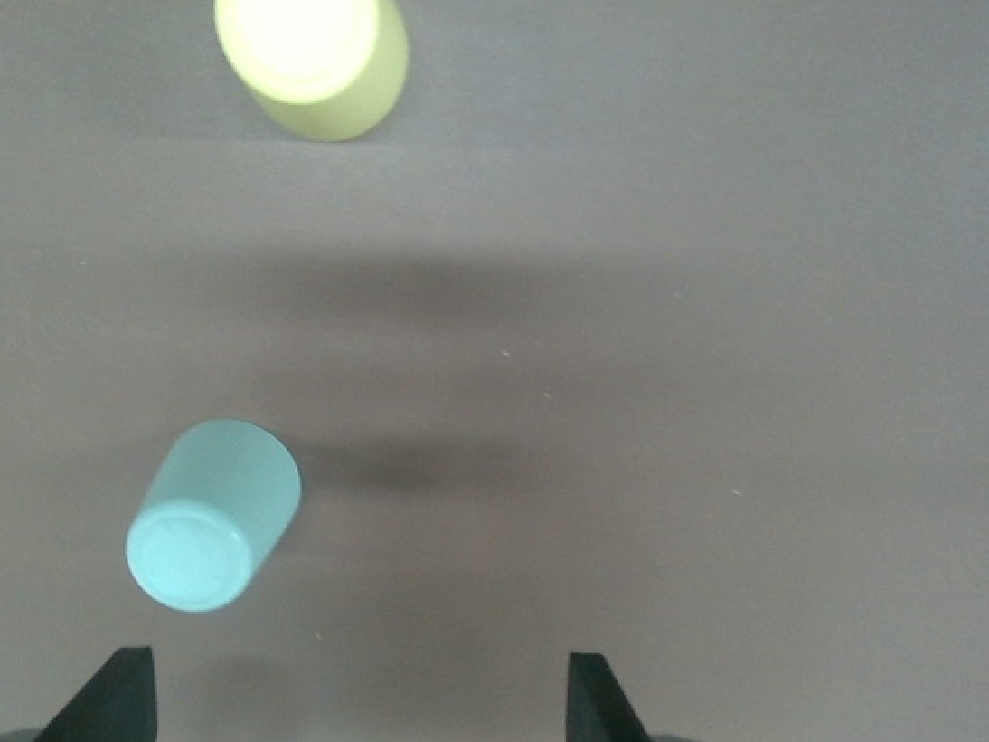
alignment move for the yellow tapered plastic cup at (315, 44)?
a) 0.023 m to the right and 0.177 m up b) 0.023 m to the left and 0.177 m up c) 0.023 m to the left and 0.177 m down d) 0.023 m to the right and 0.177 m down
Answer: b
Give me the range from the camera to the yellow tapered plastic cup at (315, 44).
a) 0.146 m b) 0.241 m
Answer: b
